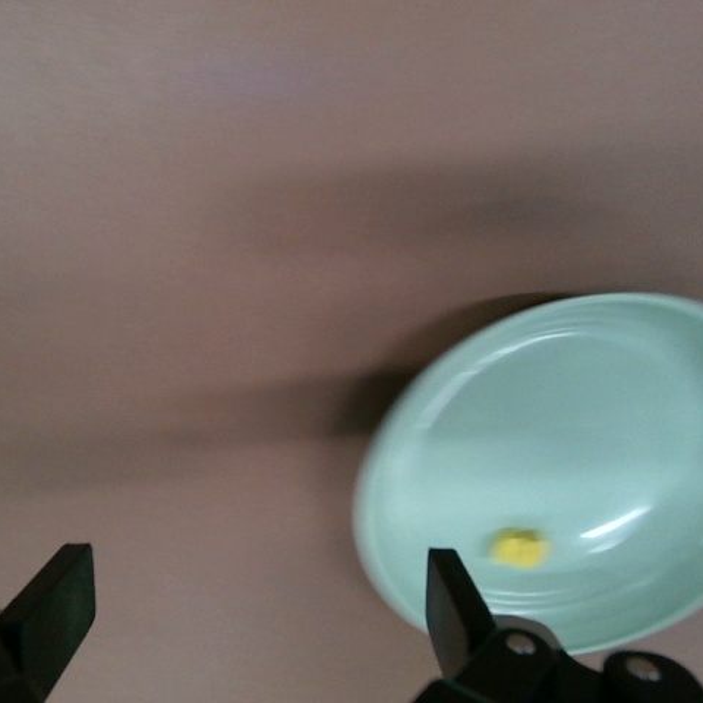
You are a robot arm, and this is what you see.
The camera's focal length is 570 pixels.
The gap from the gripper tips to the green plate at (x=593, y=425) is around 18.5 cm.
